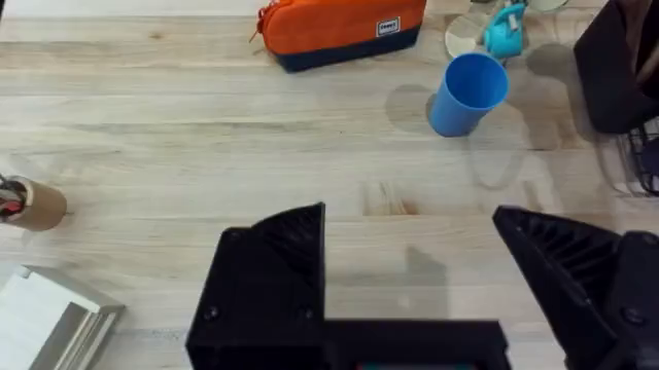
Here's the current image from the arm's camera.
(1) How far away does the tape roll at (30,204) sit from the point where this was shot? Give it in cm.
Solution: 45.7 cm.
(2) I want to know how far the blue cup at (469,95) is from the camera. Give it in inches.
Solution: 19.9 in.
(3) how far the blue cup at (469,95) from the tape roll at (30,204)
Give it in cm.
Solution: 57.4 cm.
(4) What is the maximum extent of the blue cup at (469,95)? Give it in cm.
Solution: 11.5 cm.
